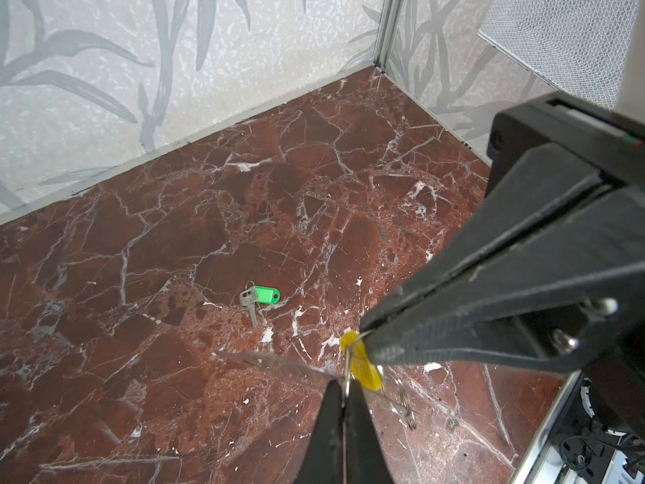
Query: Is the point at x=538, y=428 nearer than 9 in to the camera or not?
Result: No
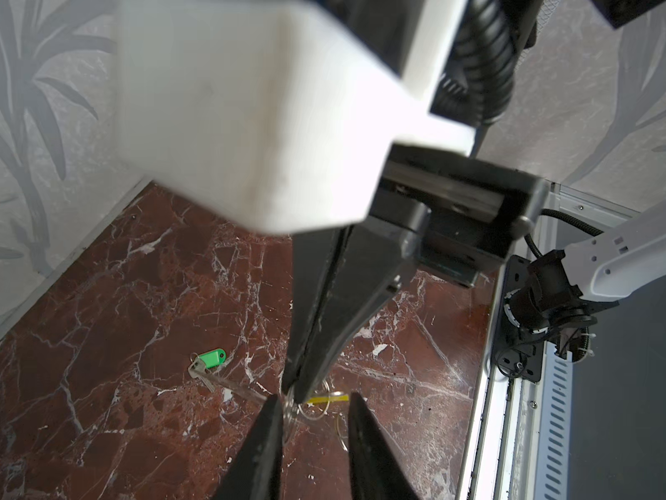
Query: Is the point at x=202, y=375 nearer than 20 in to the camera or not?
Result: Yes
